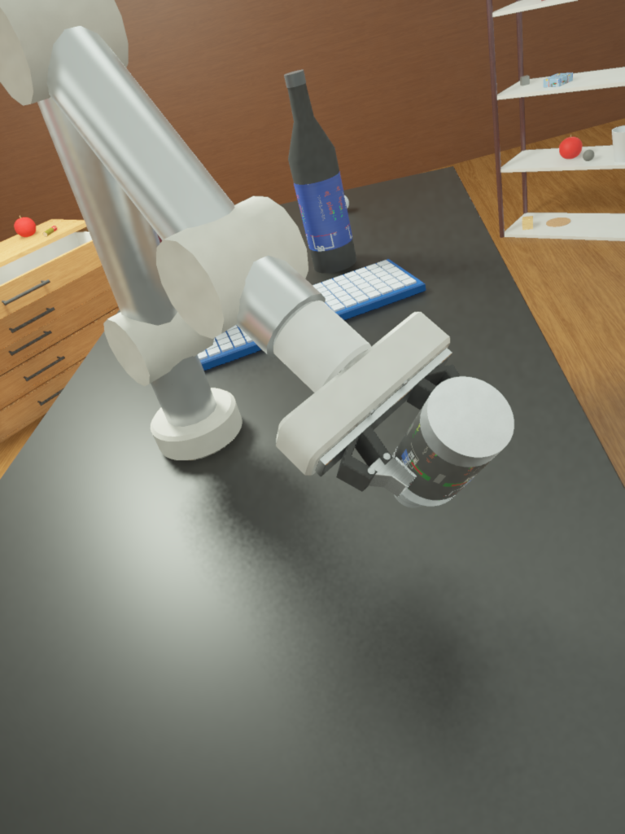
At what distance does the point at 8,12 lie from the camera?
16.90 inches

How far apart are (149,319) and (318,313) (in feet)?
0.814

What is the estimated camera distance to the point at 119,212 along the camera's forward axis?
0.543m

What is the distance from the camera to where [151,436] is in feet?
2.465

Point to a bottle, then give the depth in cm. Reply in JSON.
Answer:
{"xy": [318, 184], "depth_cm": 96.2}

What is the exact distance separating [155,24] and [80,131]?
3293mm

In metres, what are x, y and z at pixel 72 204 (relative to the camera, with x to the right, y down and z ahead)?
(-1.400, -1.243, 3.589)

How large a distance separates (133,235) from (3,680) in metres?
0.394

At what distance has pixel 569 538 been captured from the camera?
1.596ft

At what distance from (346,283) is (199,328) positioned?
0.523m

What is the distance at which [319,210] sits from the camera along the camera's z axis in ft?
3.233

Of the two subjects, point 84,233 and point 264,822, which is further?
point 84,233

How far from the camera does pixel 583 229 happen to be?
248.3cm

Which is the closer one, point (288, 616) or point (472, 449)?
point (472, 449)

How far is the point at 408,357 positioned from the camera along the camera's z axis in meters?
0.427

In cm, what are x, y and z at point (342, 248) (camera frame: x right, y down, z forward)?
(5.0, -28.0, 102.6)

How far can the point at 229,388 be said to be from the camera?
0.804 metres

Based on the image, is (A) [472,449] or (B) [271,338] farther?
(B) [271,338]
